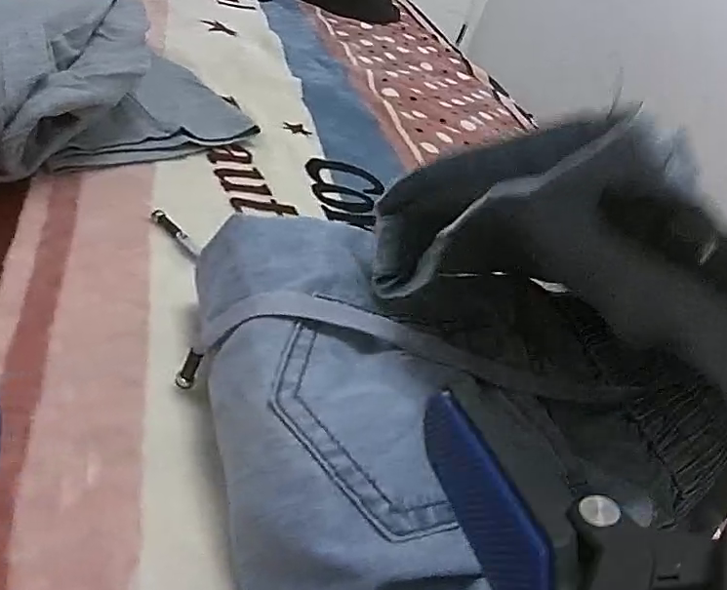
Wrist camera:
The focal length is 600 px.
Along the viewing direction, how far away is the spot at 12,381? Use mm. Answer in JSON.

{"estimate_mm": 209}

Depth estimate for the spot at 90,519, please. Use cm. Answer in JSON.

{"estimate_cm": 18.7}

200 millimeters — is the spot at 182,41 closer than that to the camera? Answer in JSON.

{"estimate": false}

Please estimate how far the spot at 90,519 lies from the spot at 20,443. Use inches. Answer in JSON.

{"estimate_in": 1.6}

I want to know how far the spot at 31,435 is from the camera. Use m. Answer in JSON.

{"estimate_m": 0.198}

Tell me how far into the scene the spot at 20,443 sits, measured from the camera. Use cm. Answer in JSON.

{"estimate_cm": 19.3}

